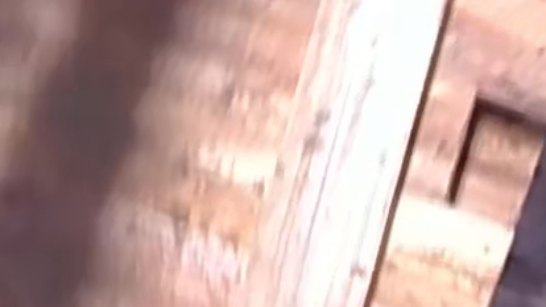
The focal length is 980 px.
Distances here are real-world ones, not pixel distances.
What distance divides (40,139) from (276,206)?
13.5cm

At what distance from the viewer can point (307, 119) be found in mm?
502

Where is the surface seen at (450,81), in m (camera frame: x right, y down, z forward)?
(0.093, -0.038, 0.519)

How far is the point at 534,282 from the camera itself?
112.9 centimetres

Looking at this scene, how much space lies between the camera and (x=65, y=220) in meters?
0.52

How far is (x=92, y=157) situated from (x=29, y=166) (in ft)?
0.12

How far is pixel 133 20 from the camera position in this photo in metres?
0.53

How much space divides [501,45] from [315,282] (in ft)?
0.52

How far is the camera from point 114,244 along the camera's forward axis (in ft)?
1.70

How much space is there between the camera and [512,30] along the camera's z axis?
1.719ft

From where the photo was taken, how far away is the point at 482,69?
52.0 cm

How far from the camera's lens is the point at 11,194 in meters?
0.52

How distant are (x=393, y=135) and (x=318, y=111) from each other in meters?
0.04

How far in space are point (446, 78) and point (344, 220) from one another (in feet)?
0.31

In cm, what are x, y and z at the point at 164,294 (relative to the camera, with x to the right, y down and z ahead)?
(-5.8, 7.5, 51.3)

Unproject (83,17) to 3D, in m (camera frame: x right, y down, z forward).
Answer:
(-0.103, -0.074, 0.529)

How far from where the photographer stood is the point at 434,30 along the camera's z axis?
505mm

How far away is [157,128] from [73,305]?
105 millimetres
